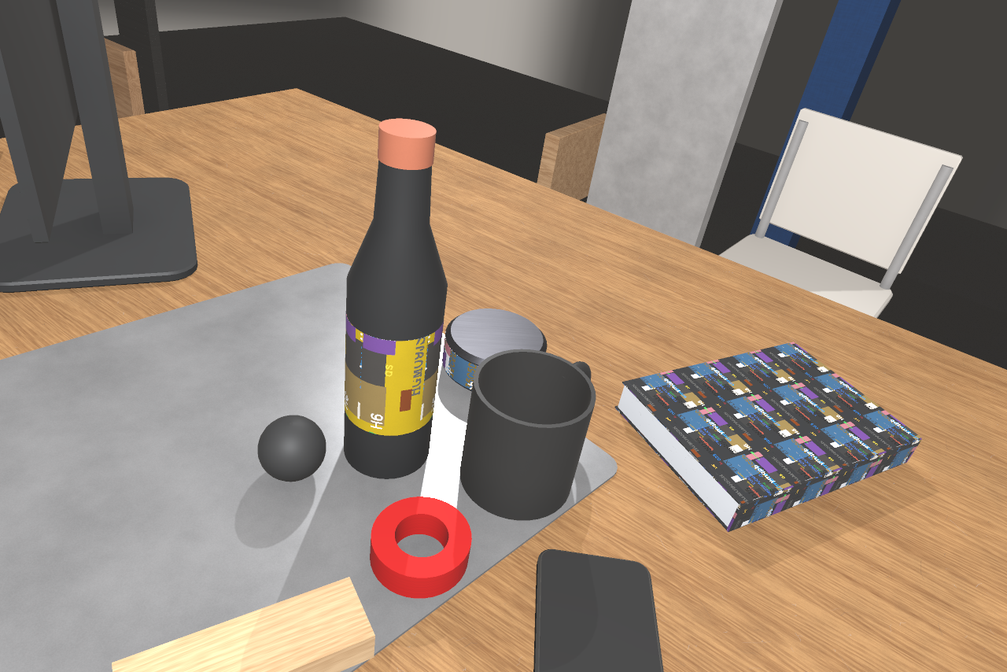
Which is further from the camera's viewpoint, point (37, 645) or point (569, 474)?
point (569, 474)

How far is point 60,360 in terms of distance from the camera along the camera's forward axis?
51.6 centimetres

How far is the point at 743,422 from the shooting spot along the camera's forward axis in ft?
1.74

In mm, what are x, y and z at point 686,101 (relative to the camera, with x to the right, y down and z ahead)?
(411, -525, 1542)

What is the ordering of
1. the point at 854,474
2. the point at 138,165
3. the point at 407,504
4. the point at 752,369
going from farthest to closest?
the point at 138,165 > the point at 752,369 > the point at 854,474 > the point at 407,504

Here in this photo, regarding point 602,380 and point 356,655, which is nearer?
point 356,655

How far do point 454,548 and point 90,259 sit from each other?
1.477 ft

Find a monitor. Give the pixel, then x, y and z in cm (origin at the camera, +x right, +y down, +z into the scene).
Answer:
(38, 137), at (-29.0, -12.4, 42.9)

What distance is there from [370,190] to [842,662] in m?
0.69

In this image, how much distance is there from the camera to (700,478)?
492 millimetres

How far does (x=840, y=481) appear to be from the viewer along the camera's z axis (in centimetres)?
51.7

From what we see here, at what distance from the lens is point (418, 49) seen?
17.900 feet

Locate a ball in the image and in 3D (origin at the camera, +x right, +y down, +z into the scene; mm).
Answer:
(291, 448), at (-132, 70, 427)

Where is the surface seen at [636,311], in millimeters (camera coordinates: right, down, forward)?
(136, -25, 703)

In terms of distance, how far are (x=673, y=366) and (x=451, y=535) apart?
0.993ft

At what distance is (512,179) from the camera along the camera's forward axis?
952mm

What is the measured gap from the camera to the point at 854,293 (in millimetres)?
1891

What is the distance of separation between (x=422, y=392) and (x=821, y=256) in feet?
10.54

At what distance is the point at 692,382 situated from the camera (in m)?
0.57
